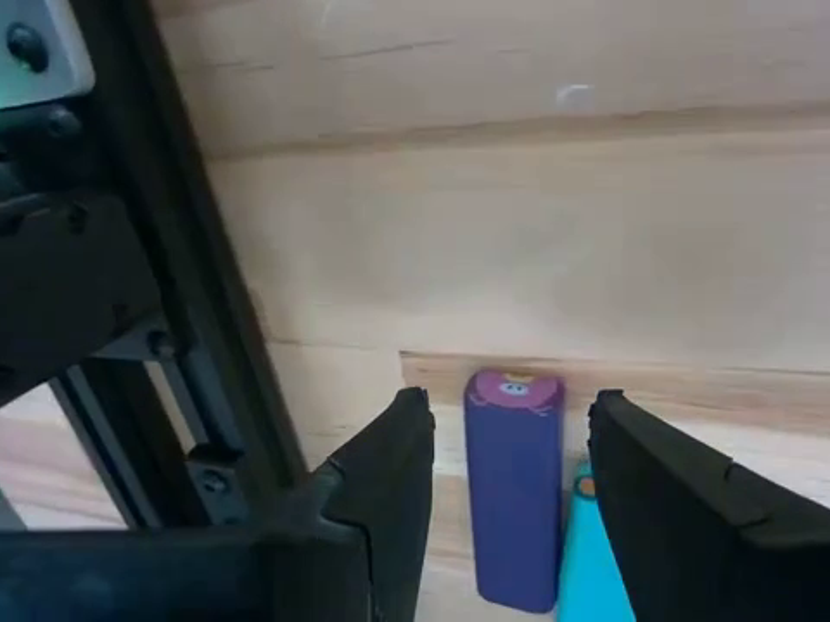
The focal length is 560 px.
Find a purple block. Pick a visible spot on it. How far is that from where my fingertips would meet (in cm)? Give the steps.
Where the fingertips would meet: pixel (513, 414), depth: about 11.0 cm
Purple block: pixel (512, 399), depth: about 13.8 cm
Forward = object depth - fingertip depth = 13.8 - 11.0 = 2.8 cm
Right of the fingertips: about 0.3 cm
Down from the fingertips: about 0.1 cm
Total distance = sqrt(forward^2 + right^2 + down^2) = sqrt(2.8^2 + 0.3^2 + 0.1^2) = 2.8 cm
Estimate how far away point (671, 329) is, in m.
0.128
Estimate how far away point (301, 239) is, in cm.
14.8
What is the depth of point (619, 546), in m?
0.088
